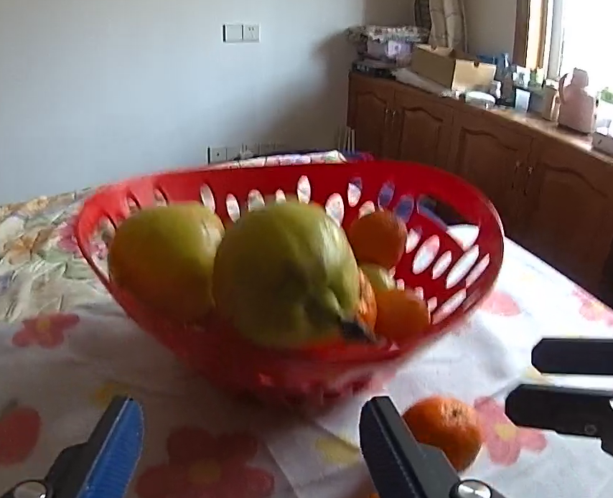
<question>How far does the camera sit from pixel (x=19, y=224)?</question>
<answer>99.7 centimeters</answer>
<question>nearer the camera? the spot near (x=6, y=254) or pixel (x=535, y=300)</question>
<answer>pixel (x=535, y=300)</answer>
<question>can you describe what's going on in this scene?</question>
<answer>a red plastic basket with big greenish-yellow fruits and some small orange ones sits on a table with a floral cloth, and another orange fruit lies outside it. gripper fingers poke in along the bottom of the view. behind the table there's a plain pale wall and a long wooden cabinet with lots of stuff on top, next to a bright window.</answer>
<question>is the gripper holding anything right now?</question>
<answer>no, the gripper's fingers look open and aren't holding anything.</answer>
<question>79 centimeters: is the cluttered wooden cabinet near (x=544, y=153) farther than that from the camera? True or false?</question>
<answer>true</answer>
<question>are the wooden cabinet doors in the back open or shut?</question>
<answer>the cabinet doors are shut.</answer>
